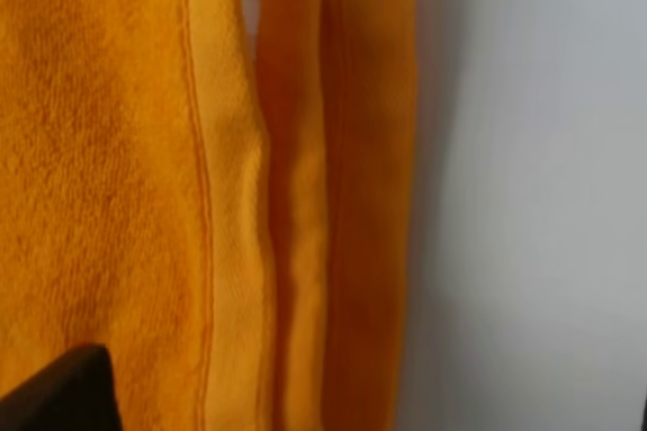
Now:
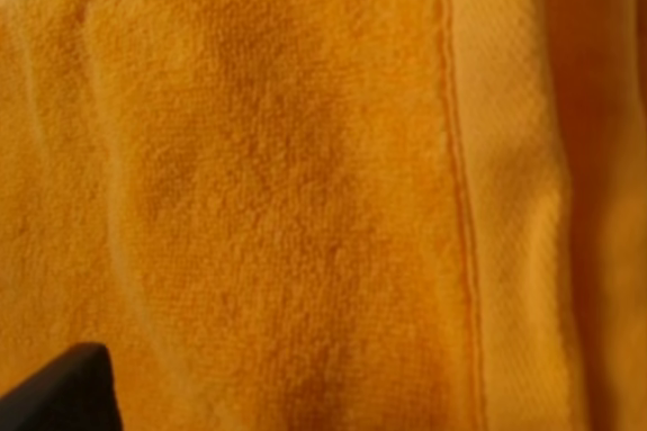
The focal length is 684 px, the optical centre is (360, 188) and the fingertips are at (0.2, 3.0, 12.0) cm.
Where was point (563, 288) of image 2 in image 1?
[261, 213]
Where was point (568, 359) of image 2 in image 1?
[264, 261]
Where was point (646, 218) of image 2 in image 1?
[319, 167]
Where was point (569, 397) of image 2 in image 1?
[263, 287]
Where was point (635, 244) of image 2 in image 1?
[311, 185]
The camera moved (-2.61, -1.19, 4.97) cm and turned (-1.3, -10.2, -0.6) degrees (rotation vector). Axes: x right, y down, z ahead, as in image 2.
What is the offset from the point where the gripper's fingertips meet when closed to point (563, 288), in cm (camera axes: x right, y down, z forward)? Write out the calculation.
In image 1: (261, 213)
Lens distortion: small
Without the rotation = (261, 213) rotated by (1.3, 10.2, 0.6) degrees = (383, 197)
Parallax in x = 383 − 563 = -180 px
Pixels from centre = 383 − 360 = 23 px
Depth = (focal length × move right − pixels from centre × move ahead) ÷ parallax = (684 × (-2.61) − 23 × 4.97) ÷ (-180) = (-1785.24 − 114.31) ÷ (-180) = -1899.55 ÷ (-180) = 10.6 cm
Right of the camera = (x − centre x) × depth ÷ focal length = (563 − 360) × 10.6 ÷ 684 = 3.1 cm
Down from the camera = (y − centre y) × depth ÷ focal length = (288 − 188) × 10.6 ÷ 684 = 1.5 cm
From the fingertips = (right, down, depth) − fingertips = (3.1, 1.5, 10.6) − (0.2, 3.0, 12.0) = (2.9, -1.5, -1.4) cm
Between the fingers? no
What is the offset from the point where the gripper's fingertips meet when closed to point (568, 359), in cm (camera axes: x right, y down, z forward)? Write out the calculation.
In image 1: (264, 261)
Lens distortion: small
Without the rotation = (264, 261) rotated by (1.3, 10.2, 0.6) degrees = (386, 244)
Parallax in x = 386 − 568 = -182 px
Pixels from centre = 386 − 360 = 26 px
Depth = (focal length × move right − pixels from centre × move ahead) ÷ parallax = (684 × (-2.61) − 26 × 4.97) ÷ (-182) = (-1785.24 − 129.22) ÷ (-182) = -1914.46 ÷ (-182) = 10.5 cm
Right of the camera = (x − centre x) × depth ÷ focal length = (568 − 360) × 10.5 ÷ 684 = 3.2 cm
Down from the camera = (y − centre y) × depth ÷ focal length = (359 − 188) × 10.5 ÷ 684 = 2.6 cm
From the fingertips = (right, down, depth) − fingertips = (3.2, 2.6, 10.5) − (0.2, 3.0, 12.0) = (3.0, -0.4, -1.5) cm
Between the fingers? maybe
